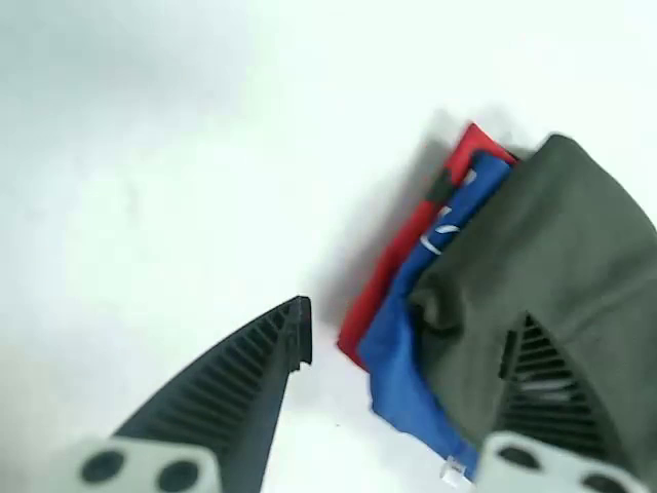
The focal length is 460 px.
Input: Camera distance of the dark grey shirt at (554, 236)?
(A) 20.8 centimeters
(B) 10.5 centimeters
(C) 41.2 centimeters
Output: (A)
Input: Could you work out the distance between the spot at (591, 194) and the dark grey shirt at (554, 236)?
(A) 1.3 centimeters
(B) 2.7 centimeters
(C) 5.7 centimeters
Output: (B)
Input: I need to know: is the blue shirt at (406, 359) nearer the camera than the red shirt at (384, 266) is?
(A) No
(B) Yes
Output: (B)
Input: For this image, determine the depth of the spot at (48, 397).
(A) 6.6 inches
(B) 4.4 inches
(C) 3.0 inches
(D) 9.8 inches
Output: (D)
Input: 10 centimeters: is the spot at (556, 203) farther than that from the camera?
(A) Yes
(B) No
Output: (A)
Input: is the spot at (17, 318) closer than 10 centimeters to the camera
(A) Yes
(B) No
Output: (B)
